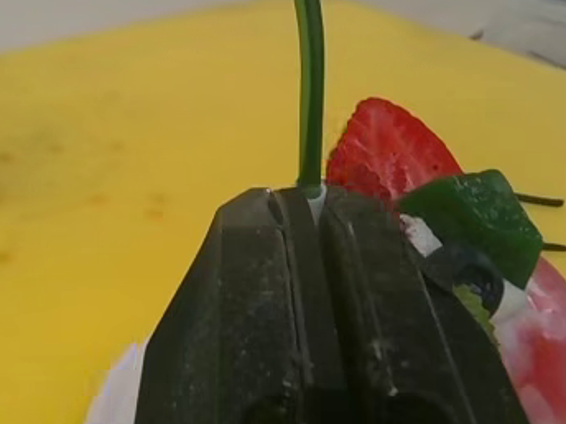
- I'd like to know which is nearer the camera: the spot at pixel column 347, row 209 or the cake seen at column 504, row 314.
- The spot at pixel column 347, row 209 is in front.
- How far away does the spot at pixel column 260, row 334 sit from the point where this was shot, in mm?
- 62 millimeters.
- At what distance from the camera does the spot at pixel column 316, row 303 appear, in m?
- Somewhere near 0.069 meters.
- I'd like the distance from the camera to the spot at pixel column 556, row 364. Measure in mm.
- About 125 millimeters from the camera.
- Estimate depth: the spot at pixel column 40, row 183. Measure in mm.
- Close to 268 millimeters.
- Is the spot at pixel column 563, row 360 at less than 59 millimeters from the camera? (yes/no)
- No.
